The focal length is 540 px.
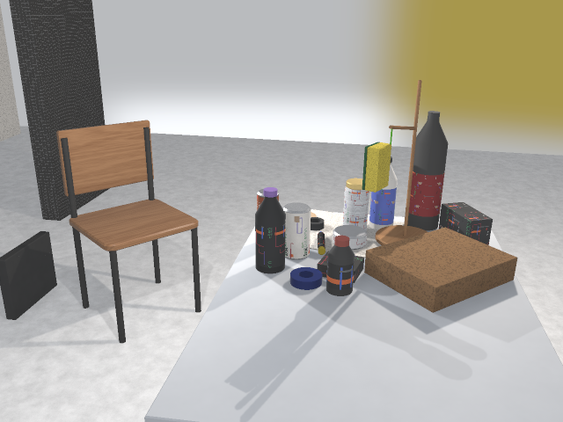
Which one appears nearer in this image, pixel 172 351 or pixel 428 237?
pixel 428 237

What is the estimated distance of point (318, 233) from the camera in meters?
1.37

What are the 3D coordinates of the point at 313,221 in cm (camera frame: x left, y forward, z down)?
(-8.8, 145.5, 2.8)

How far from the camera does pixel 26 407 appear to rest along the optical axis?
1956 mm

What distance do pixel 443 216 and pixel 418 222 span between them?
6.8 cm

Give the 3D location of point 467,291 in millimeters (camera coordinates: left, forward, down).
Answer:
(-380, 1081, 164)

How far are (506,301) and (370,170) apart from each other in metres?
0.39

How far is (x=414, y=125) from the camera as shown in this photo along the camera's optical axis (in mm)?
1256

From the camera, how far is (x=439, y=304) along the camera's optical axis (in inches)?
40.98

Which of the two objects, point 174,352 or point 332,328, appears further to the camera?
point 174,352

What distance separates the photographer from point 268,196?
45.18 inches

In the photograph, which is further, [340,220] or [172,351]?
[172,351]

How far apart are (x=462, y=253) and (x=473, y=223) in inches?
6.27

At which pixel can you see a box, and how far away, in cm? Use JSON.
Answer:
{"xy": [440, 267], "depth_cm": 109.9}

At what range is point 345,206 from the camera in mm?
1383

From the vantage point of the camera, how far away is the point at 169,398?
80.8 cm

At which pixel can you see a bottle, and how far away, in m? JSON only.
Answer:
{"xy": [383, 203], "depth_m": 1.400}

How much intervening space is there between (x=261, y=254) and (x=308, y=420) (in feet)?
1.54

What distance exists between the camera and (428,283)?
103.4 cm

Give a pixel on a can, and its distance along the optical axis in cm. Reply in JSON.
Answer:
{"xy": [354, 234], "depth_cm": 130.9}
